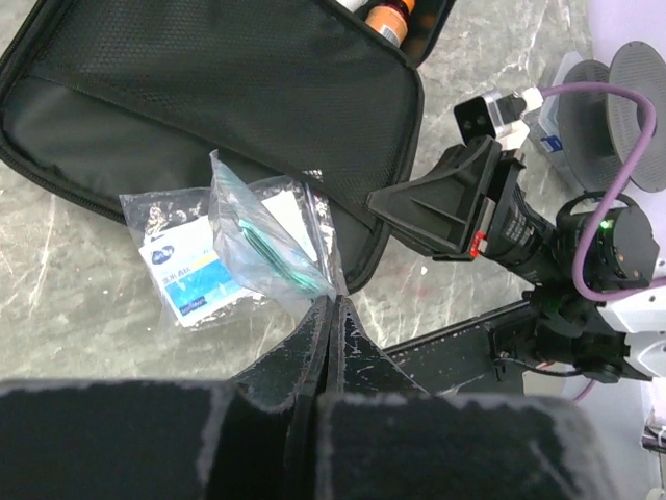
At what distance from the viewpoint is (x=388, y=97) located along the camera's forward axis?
1.204 ft

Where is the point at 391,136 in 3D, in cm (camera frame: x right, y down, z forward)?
(4.8, -9.1, 35.9)

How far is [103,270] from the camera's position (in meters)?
0.359

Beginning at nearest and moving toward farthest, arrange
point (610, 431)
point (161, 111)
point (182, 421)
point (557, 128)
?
point (182, 421)
point (161, 111)
point (557, 128)
point (610, 431)

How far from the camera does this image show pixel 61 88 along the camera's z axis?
26.8cm

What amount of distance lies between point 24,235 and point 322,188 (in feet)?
0.722

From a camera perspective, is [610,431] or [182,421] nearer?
[182,421]

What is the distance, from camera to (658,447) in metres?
0.732

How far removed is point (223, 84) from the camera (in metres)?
0.311

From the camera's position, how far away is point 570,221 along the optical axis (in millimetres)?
352

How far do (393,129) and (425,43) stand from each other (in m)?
0.122

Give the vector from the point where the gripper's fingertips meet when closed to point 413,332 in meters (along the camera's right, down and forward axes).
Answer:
(0.091, 0.075, 0.357)

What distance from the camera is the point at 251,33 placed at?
32.2cm

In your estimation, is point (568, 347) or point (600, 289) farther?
point (568, 347)

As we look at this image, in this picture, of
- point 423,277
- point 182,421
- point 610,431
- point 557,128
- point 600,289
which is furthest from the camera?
point 610,431

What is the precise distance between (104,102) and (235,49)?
0.095 meters

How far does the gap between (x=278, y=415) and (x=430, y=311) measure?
0.495m

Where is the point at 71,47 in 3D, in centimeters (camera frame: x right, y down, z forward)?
(-15.3, -11.9, 27.0)

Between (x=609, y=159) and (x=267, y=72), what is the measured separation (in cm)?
54.2

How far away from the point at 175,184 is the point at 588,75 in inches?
23.62

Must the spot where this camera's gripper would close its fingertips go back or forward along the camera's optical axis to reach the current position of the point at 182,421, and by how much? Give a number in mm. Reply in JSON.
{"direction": "back", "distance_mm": 116}

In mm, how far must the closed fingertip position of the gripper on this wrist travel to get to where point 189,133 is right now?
196

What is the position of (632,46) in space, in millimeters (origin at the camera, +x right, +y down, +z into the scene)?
(386, -262, 555)

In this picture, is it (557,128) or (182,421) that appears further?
(557,128)

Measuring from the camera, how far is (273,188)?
309 millimetres

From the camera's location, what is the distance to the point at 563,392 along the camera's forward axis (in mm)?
635

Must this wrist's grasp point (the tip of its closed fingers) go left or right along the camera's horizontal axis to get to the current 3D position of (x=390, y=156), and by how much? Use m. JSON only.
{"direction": "right", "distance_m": 0.045}
